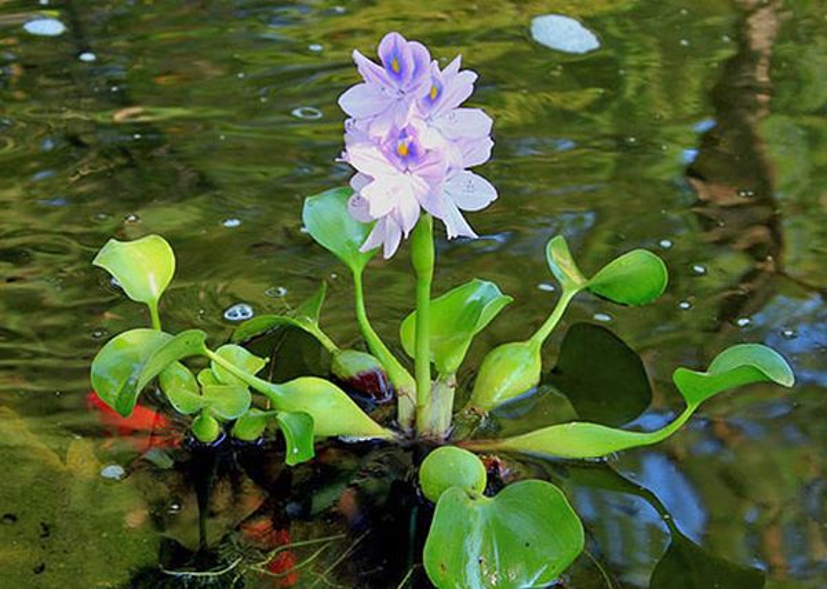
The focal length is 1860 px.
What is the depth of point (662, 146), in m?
1.39
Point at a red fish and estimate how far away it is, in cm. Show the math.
Location: (135, 425)
Endpoints: (87, 404), (178, 443)
Apparent span = √((178 - 87)² + (443 - 404)²) = 99 px
Real span ≈ 5.5 cm
Depth = focal length · real span / apparent span = 1860 · 5.5 / 99 = 103.3 cm
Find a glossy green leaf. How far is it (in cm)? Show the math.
Location: (619, 440)
Endpoints: (470, 448), (782, 360)
Apparent span = √((782 - 470)² + (448 - 360)²) = 324 px
Real span ≈ 16.7 cm
Depth = focal length · real span / apparent span = 1860 · 16.7 / 324 = 95.9 cm
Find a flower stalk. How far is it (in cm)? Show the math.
Location: (422, 316)
Endpoints: (422, 432), (425, 217)
Apparent span = √((425 - 422)² + (432 - 217)²) = 215 px
Real span ≈ 10.8 cm
Depth = focal length · real span / apparent span = 1860 · 10.8 / 215 = 93.4 cm
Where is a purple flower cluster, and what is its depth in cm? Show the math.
Location: (414, 144)
Endpoints: (394, 251), (397, 33)
Apparent span = √((397 - 394)² + (251 - 33)²) = 218 px
Real span ≈ 10.3 cm
Depth = focal length · real span / apparent span = 1860 · 10.3 / 218 = 87.9 cm
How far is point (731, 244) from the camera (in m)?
1.25
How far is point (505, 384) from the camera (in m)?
1.03
